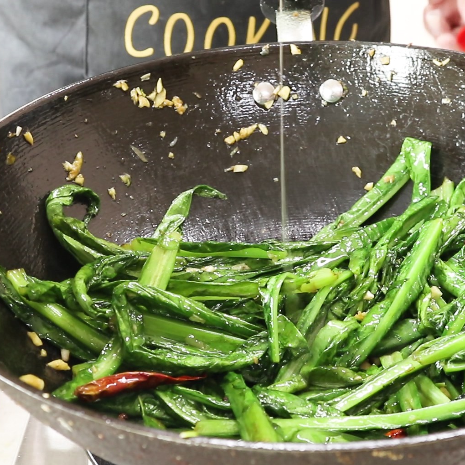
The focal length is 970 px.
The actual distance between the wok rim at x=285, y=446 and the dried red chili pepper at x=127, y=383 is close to 125 mm.
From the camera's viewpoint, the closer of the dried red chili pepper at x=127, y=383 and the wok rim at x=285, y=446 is the wok rim.
